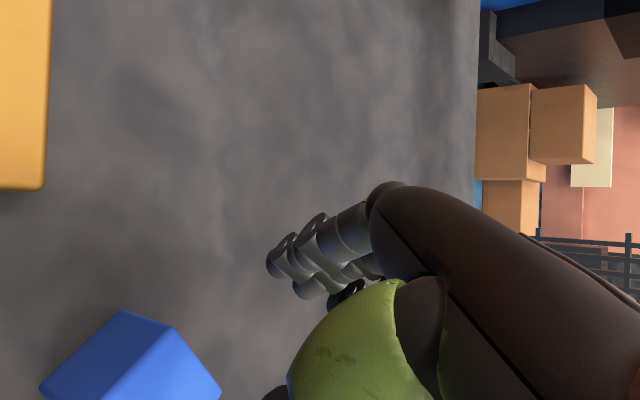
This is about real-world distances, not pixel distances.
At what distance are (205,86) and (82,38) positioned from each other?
2.49 inches

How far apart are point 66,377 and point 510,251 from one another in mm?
175

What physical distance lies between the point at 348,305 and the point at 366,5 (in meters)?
0.314

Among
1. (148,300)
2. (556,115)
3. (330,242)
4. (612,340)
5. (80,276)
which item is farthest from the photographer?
(556,115)

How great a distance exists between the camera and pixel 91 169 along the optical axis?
20.0 centimetres

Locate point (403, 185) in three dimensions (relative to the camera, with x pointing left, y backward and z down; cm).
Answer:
(-2.6, -14.2, -0.4)

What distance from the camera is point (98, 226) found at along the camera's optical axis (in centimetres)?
20.3

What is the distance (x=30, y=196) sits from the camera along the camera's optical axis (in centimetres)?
18.2

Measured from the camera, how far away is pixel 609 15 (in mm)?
1811

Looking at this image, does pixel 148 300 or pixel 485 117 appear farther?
pixel 485 117

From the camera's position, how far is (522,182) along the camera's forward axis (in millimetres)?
2820

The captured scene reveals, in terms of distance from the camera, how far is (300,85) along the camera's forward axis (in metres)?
0.301

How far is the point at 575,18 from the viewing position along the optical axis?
1.887 metres

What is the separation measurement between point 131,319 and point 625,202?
4.149 m

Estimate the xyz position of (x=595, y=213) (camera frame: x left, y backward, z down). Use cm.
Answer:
(-219.1, -368.8, 10.7)

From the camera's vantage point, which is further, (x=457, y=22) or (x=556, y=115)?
(x=556, y=115)

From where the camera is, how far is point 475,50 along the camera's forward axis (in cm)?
52.4

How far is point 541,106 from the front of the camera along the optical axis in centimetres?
260.9

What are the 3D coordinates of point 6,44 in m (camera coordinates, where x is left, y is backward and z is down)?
(0.109, -0.162, -0.054)

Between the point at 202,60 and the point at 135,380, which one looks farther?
the point at 202,60

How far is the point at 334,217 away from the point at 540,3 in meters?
2.210

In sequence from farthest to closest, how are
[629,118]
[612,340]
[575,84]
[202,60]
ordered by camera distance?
[629,118]
[575,84]
[202,60]
[612,340]
